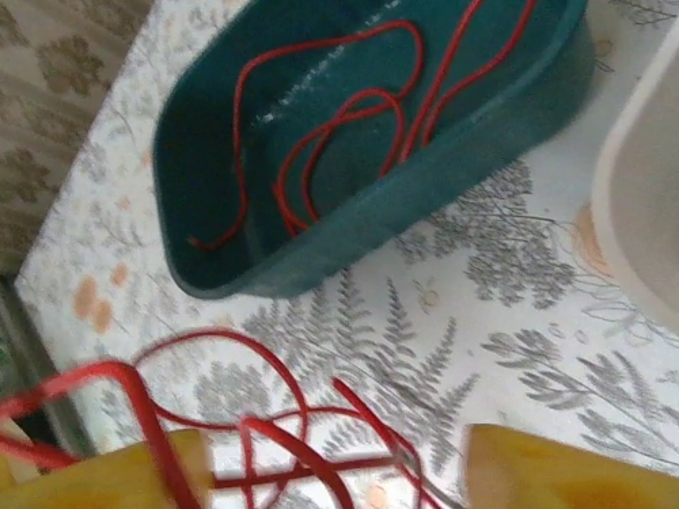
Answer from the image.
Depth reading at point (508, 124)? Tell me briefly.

20.9 centimeters.

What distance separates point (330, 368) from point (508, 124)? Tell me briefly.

Around 15.7 centimeters, point to point.

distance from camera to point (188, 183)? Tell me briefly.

It's about 33.0 centimeters away.

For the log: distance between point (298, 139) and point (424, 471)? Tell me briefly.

Around 21.3 centimeters.

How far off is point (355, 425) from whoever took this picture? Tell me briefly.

Roughly 27.2 centimeters from the viewpoint.

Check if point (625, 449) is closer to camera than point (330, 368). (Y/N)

Y

